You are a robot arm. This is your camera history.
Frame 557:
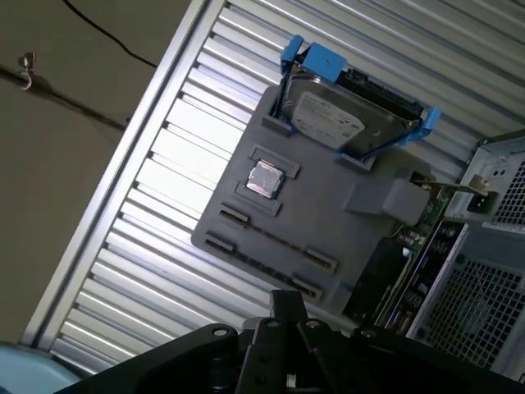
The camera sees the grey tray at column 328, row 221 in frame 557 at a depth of 375 millimeters.
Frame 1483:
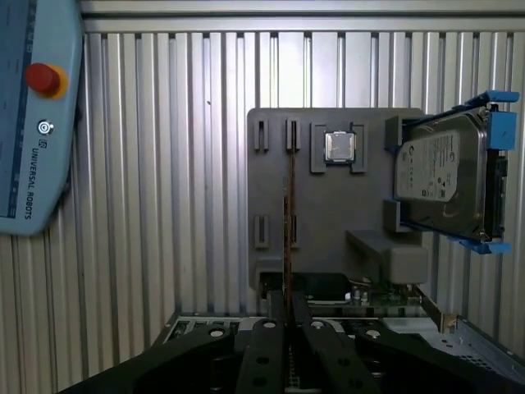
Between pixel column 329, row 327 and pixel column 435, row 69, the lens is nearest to pixel column 329, row 327.
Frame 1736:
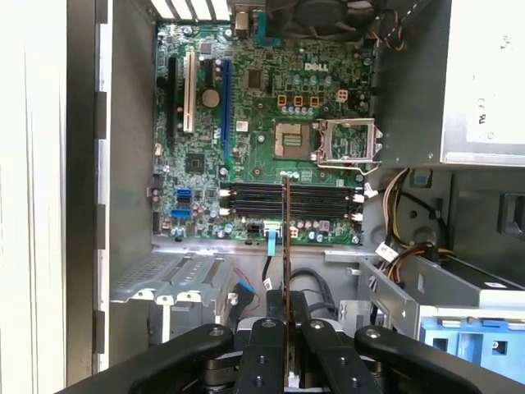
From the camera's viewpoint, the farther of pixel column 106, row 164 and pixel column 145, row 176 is pixel column 145, row 176.
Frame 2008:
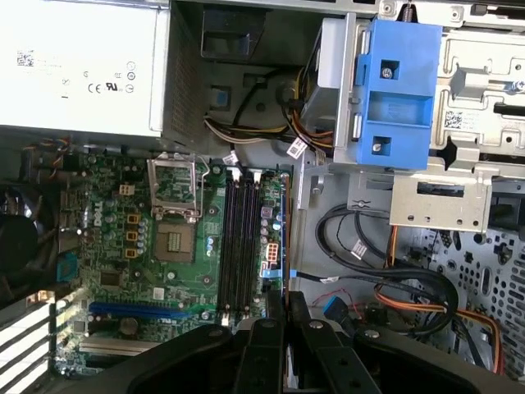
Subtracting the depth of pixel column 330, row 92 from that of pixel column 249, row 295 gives 140 millimeters.
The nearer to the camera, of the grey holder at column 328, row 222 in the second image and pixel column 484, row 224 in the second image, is pixel column 484, row 224 in the second image.
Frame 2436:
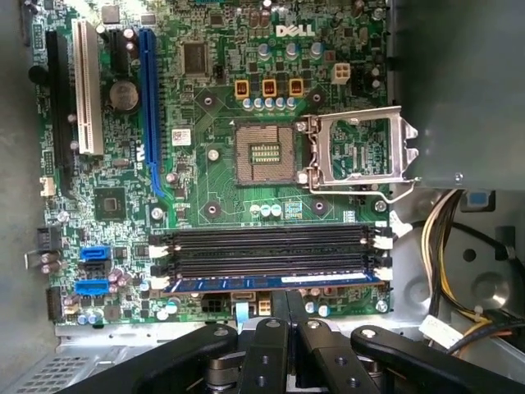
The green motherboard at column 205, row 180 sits 226 millimeters from the camera.
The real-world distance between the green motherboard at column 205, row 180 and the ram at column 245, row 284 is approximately 77 millimeters.
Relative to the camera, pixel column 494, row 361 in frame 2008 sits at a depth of 213 millimeters.
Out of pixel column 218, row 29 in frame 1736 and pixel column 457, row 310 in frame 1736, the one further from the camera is pixel column 218, row 29 in frame 1736.
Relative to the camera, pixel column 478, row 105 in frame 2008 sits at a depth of 192 millimeters.
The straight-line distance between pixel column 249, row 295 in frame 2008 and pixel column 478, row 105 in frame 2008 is 260 millimeters.
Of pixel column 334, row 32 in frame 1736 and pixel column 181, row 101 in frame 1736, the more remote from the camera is pixel column 181, row 101 in frame 1736.
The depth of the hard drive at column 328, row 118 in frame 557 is 285 millimeters.
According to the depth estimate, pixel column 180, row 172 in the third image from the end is 373 millimeters from the camera.
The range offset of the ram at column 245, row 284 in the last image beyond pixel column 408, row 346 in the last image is 101 millimeters.
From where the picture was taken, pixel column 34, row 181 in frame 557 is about 1155 millimeters away.
